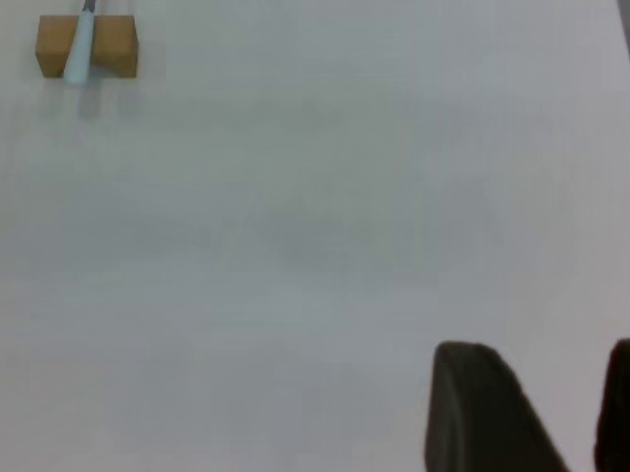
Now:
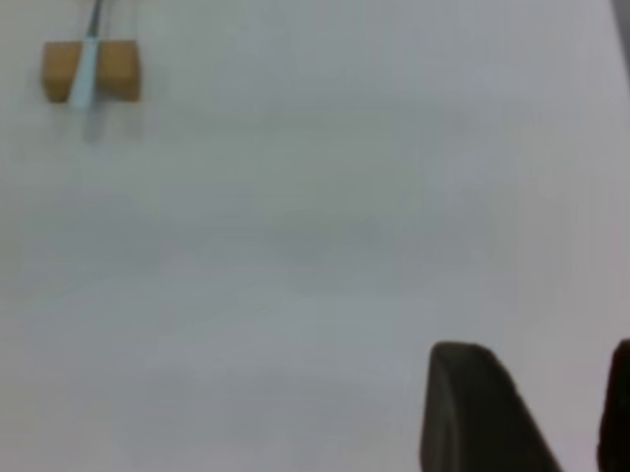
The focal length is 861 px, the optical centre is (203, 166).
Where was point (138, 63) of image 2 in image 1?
[135, 39]
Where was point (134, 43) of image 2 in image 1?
[131, 19]
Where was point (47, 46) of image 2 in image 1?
[43, 19]
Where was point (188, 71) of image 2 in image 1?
[186, 50]
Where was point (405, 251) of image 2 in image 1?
[404, 236]
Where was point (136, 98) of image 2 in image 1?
[134, 75]
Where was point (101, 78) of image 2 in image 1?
[97, 54]
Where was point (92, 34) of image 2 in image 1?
[89, 9]
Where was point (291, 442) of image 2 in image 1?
[285, 428]
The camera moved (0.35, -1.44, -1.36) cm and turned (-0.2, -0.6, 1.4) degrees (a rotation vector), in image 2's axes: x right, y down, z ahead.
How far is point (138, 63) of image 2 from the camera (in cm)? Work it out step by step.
In image 1: (135, 39)
Lens distortion: small
With the camera's turn undone = (135, 39) rotated by (0.2, 0.6, -1.4) degrees = (141, 38)
Shift in y = 38 − 63 = -25 px
Pixels from centre = 38 − 166 = -128 px
Depth = (focal length × move down − pixels from centre × move ahead) / shift = (861 × (-1.44) − (-128) × (-1.36)) / (-25) = (-1239.84 − 174.08) / (-25) = -1413.92 / (-25) = 56.6 cm
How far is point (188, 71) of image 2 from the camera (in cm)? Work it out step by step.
In image 1: (186, 50)
Lens distortion: small
With the camera's turn undone = (186, 50) rotated by (0.2, 0.6, -1.4) degrees = (192, 47)
Shift in y = 47 − 71 = -24 px
Pixels from centre = 47 − 166 = -119 px
Depth = (focal length × move down − pixels from centre × move ahead) / shift = (861 × (-1.44) − (-119) × (-1.36)) / (-24) = (-1239.84 − 161.84) / (-24) = -1401.68 / (-24) = 58.4 cm
